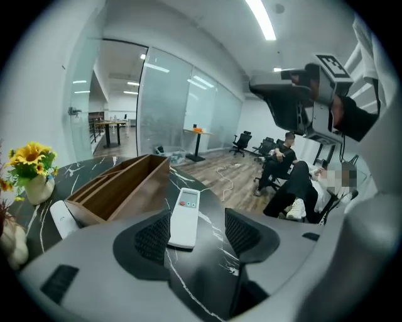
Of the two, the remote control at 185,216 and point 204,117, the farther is point 204,117.
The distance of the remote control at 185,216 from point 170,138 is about 2.21 metres.
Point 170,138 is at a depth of 2.18 metres.
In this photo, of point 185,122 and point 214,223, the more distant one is point 185,122.
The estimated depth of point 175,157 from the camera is 2.02 metres.
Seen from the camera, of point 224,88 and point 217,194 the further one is point 224,88.
